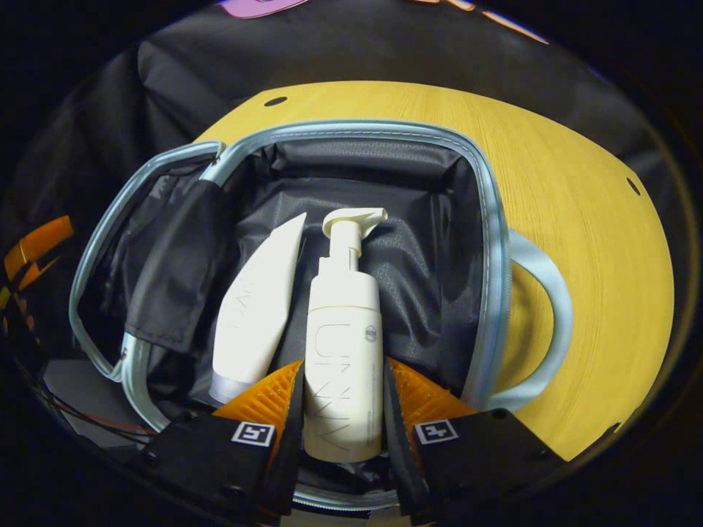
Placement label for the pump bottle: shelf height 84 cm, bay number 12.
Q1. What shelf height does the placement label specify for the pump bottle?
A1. The label specifies a shelf height of 84 cm.

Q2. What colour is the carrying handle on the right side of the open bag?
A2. The carrying handle is light blue.

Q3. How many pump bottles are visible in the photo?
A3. One pump bottle.

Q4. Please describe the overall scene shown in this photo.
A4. An open bag with a dark lining rests on a wooden surface, with a tube and a pump bottle inside its compartment. A gripper with ridged fingers and square printed markers reaches in from the bottom edge and is positioned around the bottle. Dark material surrounds the wooden surface.

Q5. how much further is the spot at (324, 248) than the spot at (461, 265) from the cam
(in mm)
A5. 47

